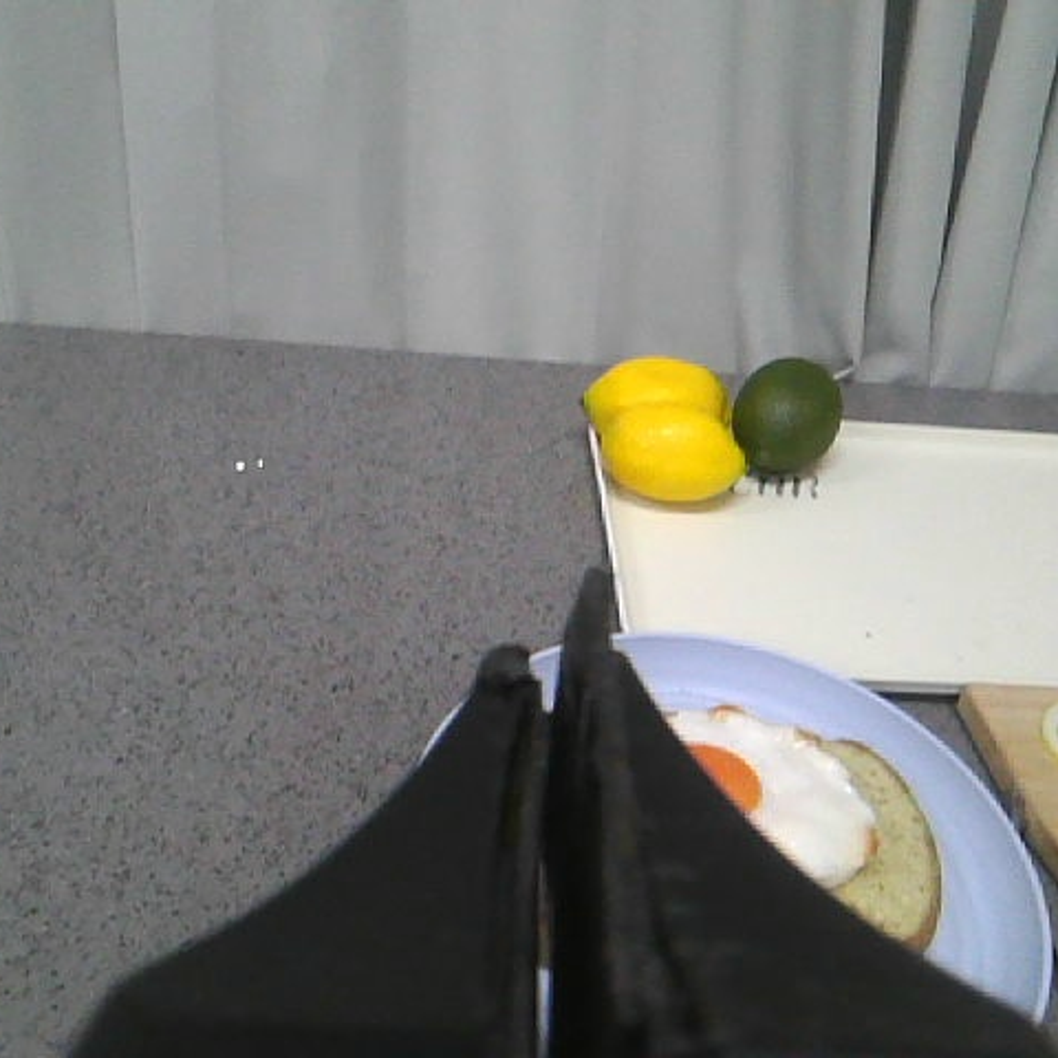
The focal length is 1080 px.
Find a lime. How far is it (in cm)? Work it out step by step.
Position in the image: (790, 397)
Edges: (786, 358), (786, 472)
Span in pixels = 472 − 358 = 114 px
Real span ≈ 7.2 cm
Distance = focal length × real span ÷ span in pixels = 1080 × 7.2 ÷ 114 = 68.2 cm
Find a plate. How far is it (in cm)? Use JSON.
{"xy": [995, 926], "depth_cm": 38.0}
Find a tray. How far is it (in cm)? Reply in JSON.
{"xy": [946, 560], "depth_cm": 61.2}
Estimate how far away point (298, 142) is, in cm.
69.9
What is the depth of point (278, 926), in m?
0.063
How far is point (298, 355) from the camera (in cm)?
76.2
